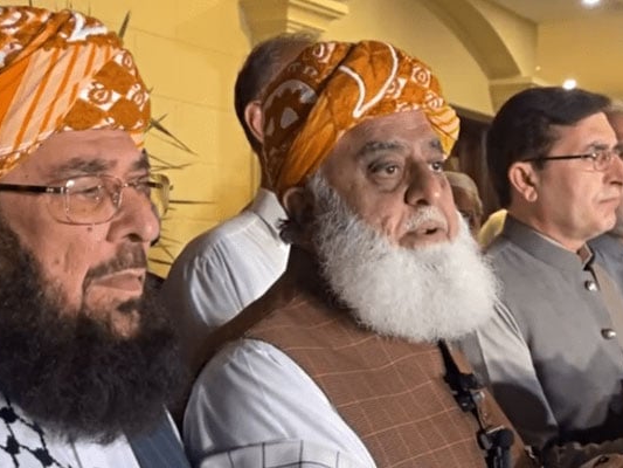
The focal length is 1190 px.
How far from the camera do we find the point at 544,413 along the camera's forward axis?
2.25m

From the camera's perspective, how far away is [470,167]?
8.94m

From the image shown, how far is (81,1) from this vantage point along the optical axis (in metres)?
4.23

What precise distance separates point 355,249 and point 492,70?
6.72 meters

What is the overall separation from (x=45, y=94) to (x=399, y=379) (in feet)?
2.52

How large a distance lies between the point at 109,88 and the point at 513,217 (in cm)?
130

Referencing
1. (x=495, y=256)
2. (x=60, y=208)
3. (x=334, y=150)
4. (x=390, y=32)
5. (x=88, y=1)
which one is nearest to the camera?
(x=60, y=208)

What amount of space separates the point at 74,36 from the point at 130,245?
0.28 metres

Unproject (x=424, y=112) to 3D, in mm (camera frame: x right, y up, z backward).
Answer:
(199, 213, -2083)

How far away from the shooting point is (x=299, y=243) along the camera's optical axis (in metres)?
2.06

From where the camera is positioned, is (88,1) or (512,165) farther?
(88,1)

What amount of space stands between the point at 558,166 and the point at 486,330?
0.52 meters

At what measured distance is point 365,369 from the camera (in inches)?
74.3

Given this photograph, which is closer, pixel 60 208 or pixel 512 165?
pixel 60 208

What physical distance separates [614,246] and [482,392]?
1178mm

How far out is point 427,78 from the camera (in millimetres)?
2097

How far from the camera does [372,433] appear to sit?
5.82 feet

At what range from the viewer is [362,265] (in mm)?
1965

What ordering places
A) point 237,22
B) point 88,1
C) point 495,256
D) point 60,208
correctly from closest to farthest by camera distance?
point 60,208, point 495,256, point 88,1, point 237,22

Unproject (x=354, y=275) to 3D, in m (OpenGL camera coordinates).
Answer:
(0.07, -0.07, -1.96)

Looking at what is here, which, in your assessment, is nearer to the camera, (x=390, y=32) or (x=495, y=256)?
(x=495, y=256)

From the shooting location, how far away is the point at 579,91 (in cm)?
265

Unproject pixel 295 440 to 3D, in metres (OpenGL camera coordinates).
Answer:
(-0.02, -0.29, -1.68)
